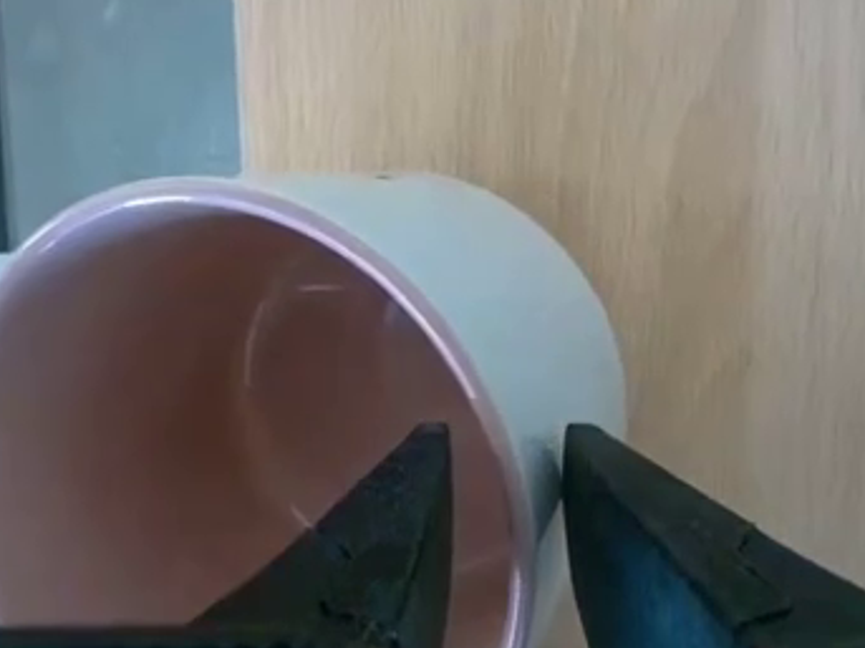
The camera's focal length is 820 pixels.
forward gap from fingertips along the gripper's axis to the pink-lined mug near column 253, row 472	2.2 inches.
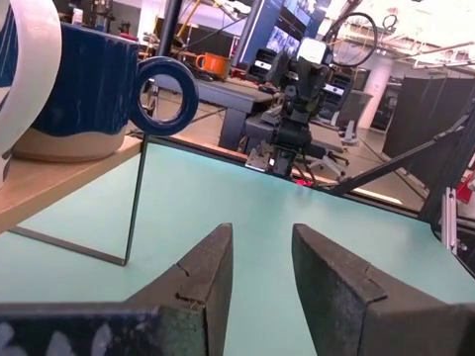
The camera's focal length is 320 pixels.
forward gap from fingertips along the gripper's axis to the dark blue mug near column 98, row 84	4.8 inches.
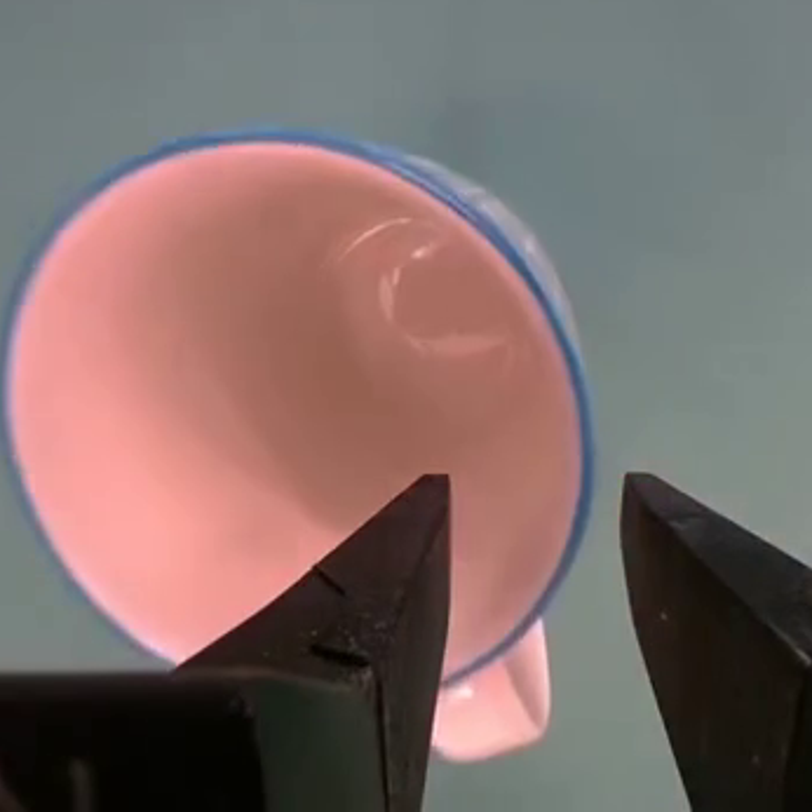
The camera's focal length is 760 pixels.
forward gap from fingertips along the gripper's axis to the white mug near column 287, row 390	1.6 inches.
